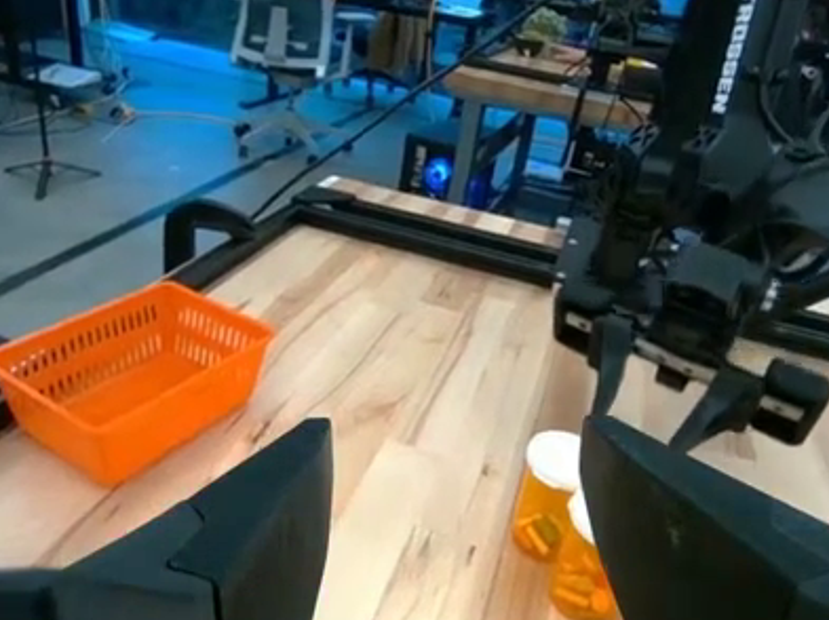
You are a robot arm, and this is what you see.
Operator: if the hand moves 48 centimeters straight ahead, does it still fall short of the pill bottle at (549,488)
(A) No (B) Yes
Robot: A
Operator: How far off is the basket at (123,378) from the hand's fingertips?
(A) 25.4 centimeters (B) 43.7 centimeters
Robot: B
Operator: Do we move right or left to line up with the pill bottle at (549,488)?
(A) right (B) left
Robot: A
Operator: Vertical offset of the pill bottle at (549,488) w.r.t. gripper axis, end-effector frame.
(A) 15.4 centimeters up (B) 15.4 centimeters down
Robot: B
